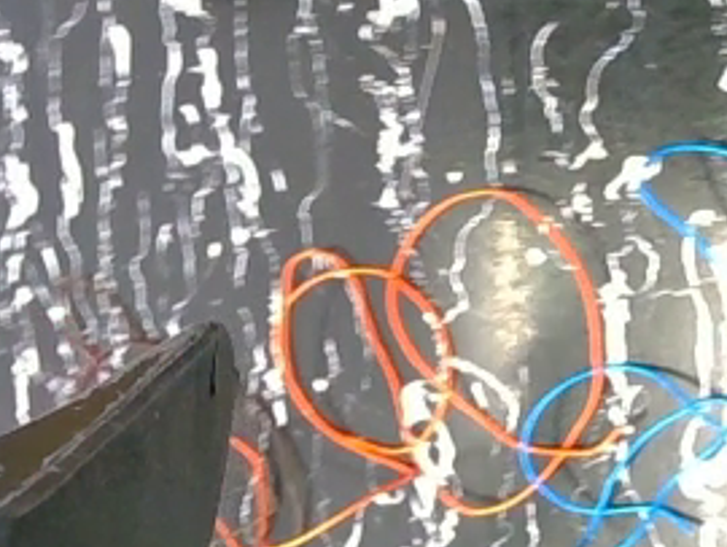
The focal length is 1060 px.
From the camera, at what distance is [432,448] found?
0.452m

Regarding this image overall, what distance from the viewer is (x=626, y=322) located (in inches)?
14.90

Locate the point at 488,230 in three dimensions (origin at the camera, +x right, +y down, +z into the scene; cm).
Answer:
(5.0, -1.7, 41.6)

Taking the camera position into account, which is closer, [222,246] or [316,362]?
[316,362]

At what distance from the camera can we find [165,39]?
53.5 cm

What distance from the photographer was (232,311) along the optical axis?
0.528m

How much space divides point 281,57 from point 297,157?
0.150ft

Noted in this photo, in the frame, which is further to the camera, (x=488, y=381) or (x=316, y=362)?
(x=316, y=362)

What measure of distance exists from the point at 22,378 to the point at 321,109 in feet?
0.994

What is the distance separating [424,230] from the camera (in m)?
0.438

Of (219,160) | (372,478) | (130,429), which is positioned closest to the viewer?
(130,429)

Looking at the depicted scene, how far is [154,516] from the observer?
11.8cm

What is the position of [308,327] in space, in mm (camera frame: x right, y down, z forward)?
(-24, 24, 493)

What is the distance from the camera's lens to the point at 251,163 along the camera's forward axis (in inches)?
19.86

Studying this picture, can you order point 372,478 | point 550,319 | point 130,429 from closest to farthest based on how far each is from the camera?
point 130,429 → point 550,319 → point 372,478

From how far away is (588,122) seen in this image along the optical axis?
1.239 feet

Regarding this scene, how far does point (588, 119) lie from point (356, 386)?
0.550ft

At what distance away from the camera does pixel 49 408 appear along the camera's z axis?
0.652 metres

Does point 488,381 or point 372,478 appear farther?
point 372,478

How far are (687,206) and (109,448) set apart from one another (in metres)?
0.288

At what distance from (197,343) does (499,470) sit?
0.307 meters

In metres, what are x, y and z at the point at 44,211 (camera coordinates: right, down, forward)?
(-0.180, -0.036, 0.628)

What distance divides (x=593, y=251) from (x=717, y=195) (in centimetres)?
5.4
